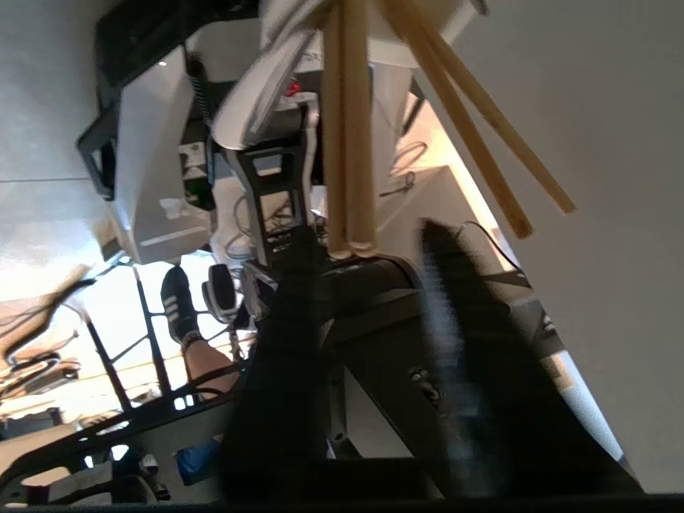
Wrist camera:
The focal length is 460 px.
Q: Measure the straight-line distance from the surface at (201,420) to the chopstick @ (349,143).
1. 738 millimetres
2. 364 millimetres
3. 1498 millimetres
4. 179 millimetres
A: 2.
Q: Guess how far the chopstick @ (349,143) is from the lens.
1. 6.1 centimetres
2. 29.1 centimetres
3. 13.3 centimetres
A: 3.
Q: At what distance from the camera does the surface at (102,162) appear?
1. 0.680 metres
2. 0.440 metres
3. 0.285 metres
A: 1.
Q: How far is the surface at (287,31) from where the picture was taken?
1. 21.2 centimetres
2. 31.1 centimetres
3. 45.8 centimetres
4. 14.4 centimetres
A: 4.
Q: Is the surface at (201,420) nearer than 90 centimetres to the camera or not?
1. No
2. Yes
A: 2.
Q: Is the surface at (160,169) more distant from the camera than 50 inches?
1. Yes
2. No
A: 2.
